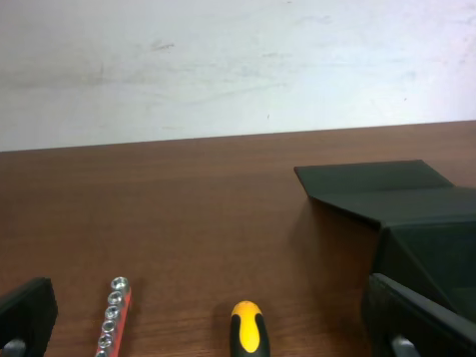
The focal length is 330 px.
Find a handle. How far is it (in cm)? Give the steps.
Position in the image: (247, 332)
Endpoints: (231, 329), (265, 329)
Span in pixels = 265 - 231 = 34 px
True span ≈ 2.6 cm
Depth = focal length * true span / span in pixels = 330 * 2.6 / 34 = 25.2 cm
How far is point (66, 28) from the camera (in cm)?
50.5
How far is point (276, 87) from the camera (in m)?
0.575
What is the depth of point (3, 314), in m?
0.072
